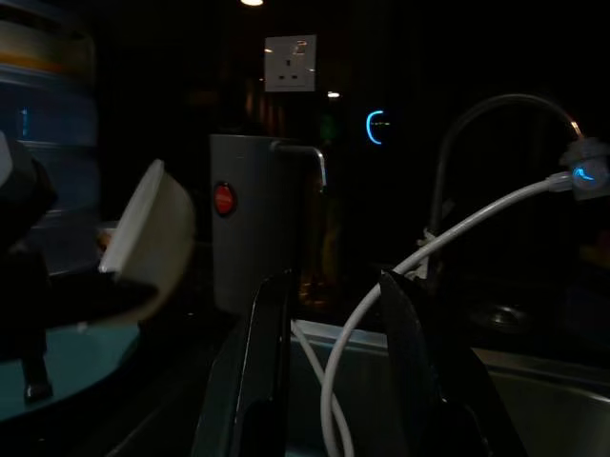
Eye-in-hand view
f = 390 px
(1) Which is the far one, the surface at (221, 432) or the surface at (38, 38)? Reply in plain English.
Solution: The surface at (38, 38).
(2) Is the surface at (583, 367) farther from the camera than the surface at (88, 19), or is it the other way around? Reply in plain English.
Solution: The surface at (88, 19), I'd say.
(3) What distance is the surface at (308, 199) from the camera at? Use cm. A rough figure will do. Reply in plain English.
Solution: Depth: 51 centimeters.
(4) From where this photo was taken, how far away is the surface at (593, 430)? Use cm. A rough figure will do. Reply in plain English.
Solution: Estimated at 40 centimeters.
